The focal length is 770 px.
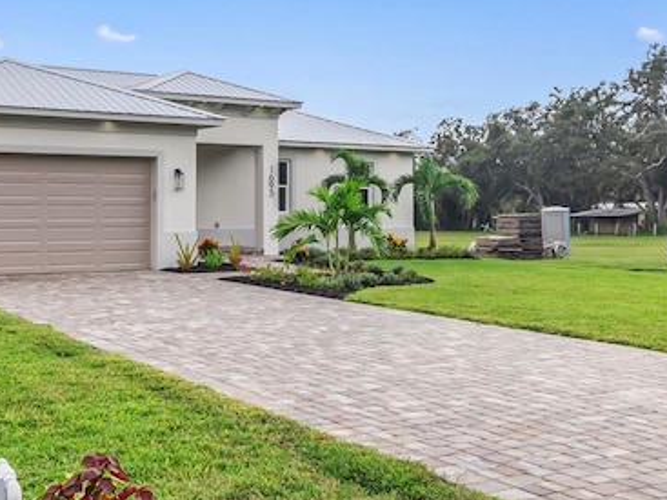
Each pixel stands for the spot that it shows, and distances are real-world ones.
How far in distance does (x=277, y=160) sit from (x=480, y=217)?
35.8 meters

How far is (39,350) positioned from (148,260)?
8.43 meters

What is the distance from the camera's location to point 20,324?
818 centimetres

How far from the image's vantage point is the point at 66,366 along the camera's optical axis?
6.15 m

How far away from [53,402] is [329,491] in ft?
7.47

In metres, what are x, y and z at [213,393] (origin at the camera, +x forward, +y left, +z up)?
(5.42, 0.84, -1.00)

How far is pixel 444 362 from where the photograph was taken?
22.6 feet

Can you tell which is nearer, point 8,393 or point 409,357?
point 8,393

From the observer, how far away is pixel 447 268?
695 inches

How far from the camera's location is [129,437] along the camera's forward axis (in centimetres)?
438

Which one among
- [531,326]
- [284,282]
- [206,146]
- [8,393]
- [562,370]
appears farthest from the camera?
[206,146]

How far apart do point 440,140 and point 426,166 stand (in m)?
39.1

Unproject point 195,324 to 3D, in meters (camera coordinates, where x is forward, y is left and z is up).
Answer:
(8.66, 1.56, -0.84)

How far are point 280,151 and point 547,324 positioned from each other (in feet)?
42.1

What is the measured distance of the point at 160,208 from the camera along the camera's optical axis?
49.3 feet

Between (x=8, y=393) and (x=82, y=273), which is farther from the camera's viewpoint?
(x=82, y=273)

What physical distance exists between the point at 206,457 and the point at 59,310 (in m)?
6.11

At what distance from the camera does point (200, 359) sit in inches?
267

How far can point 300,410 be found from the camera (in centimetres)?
520

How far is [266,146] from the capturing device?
1903 cm

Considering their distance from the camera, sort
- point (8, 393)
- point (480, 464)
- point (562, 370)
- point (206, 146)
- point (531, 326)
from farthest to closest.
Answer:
point (206, 146)
point (531, 326)
point (562, 370)
point (8, 393)
point (480, 464)

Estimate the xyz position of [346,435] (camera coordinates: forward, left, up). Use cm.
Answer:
(464, -6, -108)

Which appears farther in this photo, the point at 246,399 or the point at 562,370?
the point at 562,370
